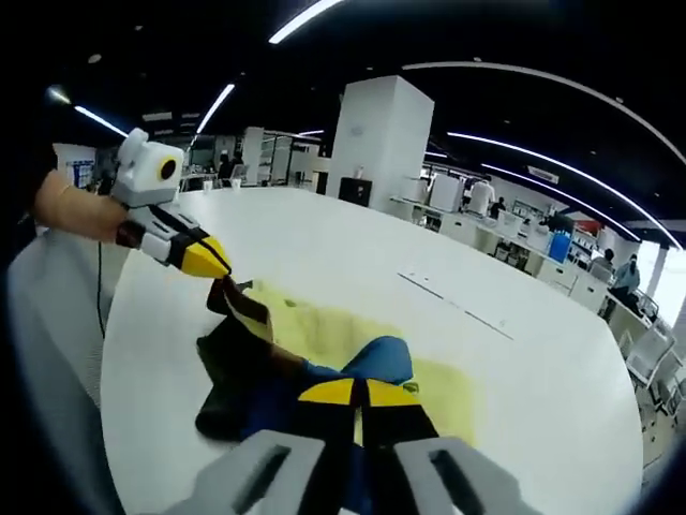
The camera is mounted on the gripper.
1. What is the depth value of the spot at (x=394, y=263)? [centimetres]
55.8 centimetres
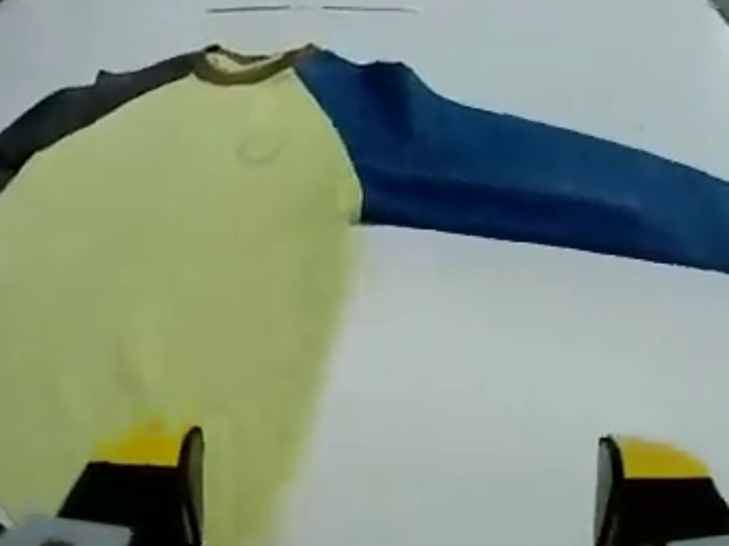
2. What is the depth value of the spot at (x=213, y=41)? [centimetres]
43.6 centimetres
